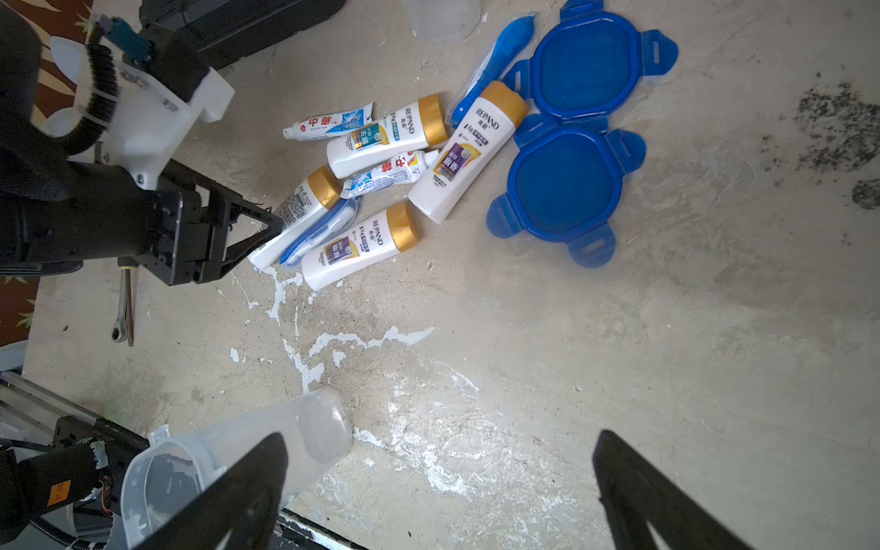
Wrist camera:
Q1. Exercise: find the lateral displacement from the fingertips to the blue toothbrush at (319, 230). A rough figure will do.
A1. 121 mm to the left

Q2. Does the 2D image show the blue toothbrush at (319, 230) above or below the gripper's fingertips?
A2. above

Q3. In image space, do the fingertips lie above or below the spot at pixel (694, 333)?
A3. below

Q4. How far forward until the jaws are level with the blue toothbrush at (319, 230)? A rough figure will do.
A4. 234 mm

